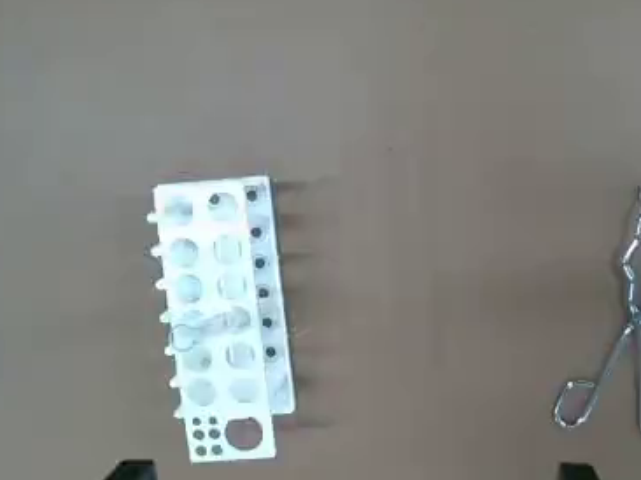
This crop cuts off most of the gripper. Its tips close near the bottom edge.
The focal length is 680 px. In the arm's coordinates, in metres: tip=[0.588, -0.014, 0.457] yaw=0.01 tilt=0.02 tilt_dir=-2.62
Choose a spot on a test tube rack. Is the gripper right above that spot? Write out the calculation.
Test tube rack: at (225, 321)
Spot straight below the gripper: (405, 239)
Gap right in the picture: about -0.139 m
Gap up in the picture: about -0.054 m
Picture right, in the arm's axes = (cos(yaw), sin(yaw)) = (cos(0.01), sin(0.01)) = (1.000, 0.010)
Picture up, in the arm's axes = (-sin(yaw), cos(yaw)) = (-0.010, 1.000)
Move = gap right * picture right + gap up * picture up = -0.139 * (1.000, 0.010) + (-0.054) * (-0.010, 1.000) = (-0.138, -0.055) m
Goal = tip + move = (0.588, -0.014) + (-0.138, -0.055) = (0.450, -0.069) m
Distance to move = sqrt((-0.138)^2 + (-0.055)^2) = 0.149 m
Lined up (within 0.02 m)? 0.149 >= 0.02, so no
